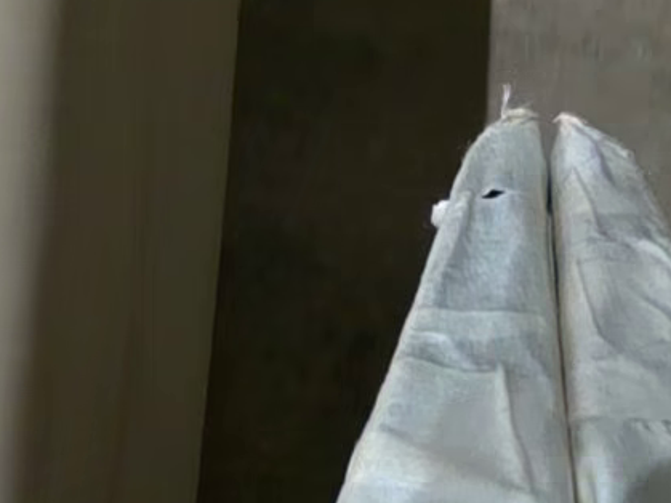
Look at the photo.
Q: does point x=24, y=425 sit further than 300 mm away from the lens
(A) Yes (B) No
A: B
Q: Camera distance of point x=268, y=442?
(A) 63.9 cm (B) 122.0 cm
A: A
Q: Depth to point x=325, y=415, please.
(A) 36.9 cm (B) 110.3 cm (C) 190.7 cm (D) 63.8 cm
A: D
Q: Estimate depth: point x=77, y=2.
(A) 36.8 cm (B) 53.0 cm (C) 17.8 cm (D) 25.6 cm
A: D
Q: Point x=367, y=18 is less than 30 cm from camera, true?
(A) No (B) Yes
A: A
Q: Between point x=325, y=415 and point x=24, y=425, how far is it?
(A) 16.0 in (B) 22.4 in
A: A
